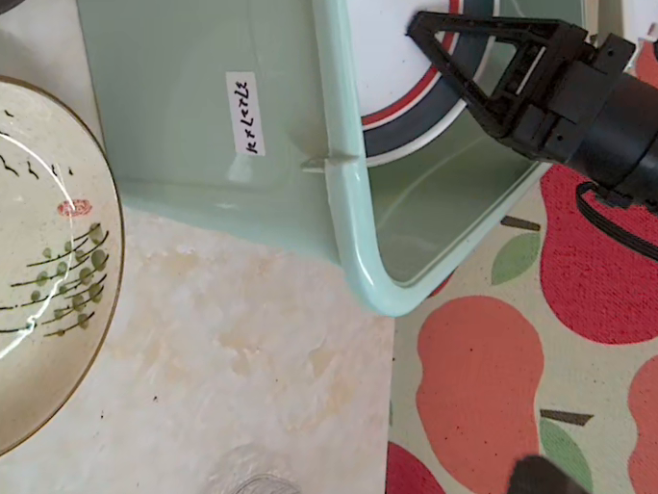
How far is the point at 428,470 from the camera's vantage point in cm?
80.2

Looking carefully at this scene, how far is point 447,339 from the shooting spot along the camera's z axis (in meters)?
0.781

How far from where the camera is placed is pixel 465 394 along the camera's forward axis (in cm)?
77.2

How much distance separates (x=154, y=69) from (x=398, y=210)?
0.159 metres

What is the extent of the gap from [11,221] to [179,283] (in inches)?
5.71

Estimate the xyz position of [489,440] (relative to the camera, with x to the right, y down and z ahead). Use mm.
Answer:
(153, 177, 764)

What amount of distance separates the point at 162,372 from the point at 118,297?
0.095 metres

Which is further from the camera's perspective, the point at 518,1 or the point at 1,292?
the point at 518,1

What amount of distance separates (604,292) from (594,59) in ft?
1.262

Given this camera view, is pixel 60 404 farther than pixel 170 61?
Yes

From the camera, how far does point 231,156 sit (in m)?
0.315

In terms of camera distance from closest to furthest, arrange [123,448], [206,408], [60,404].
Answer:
[60,404], [123,448], [206,408]

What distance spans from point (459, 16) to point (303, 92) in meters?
0.161

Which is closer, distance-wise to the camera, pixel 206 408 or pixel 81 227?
pixel 81 227

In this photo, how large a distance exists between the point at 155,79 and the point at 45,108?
60 mm

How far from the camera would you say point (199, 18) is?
29.3 centimetres

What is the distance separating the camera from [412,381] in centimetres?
80.6

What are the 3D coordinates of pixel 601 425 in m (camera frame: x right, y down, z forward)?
(0.240, 0.144, 0.705)

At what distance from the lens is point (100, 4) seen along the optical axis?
33.5 centimetres

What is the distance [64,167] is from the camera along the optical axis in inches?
13.51

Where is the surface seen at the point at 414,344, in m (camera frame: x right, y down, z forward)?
(0.087, 0.096, 0.802)

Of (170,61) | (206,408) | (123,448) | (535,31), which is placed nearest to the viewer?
(170,61)

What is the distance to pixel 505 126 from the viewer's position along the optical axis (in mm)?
378
